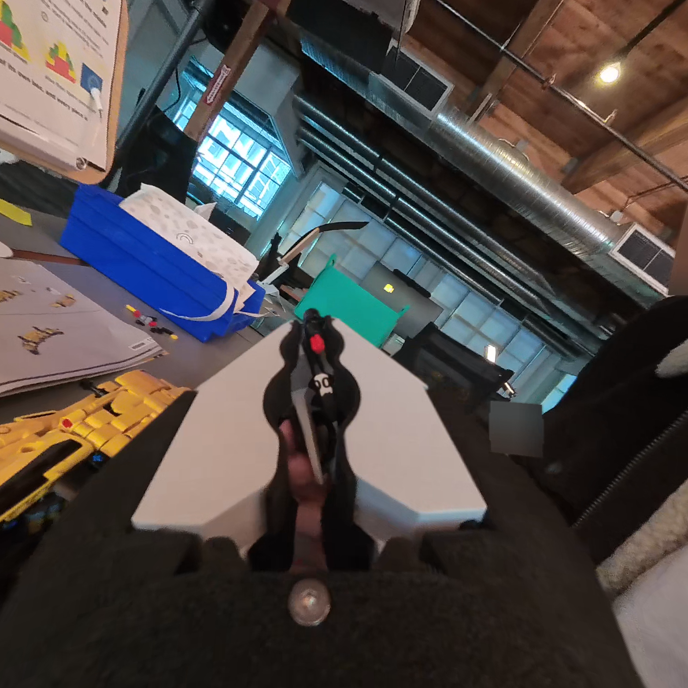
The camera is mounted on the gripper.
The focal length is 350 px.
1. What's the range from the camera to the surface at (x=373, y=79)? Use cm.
about 330.0cm
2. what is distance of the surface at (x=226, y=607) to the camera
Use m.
about 0.046m
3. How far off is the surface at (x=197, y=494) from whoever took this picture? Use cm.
about 6.5cm
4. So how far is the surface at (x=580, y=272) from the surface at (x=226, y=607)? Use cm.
about 593.6cm
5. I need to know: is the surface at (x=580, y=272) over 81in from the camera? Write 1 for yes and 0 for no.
1
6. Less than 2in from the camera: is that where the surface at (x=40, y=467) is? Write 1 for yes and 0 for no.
0
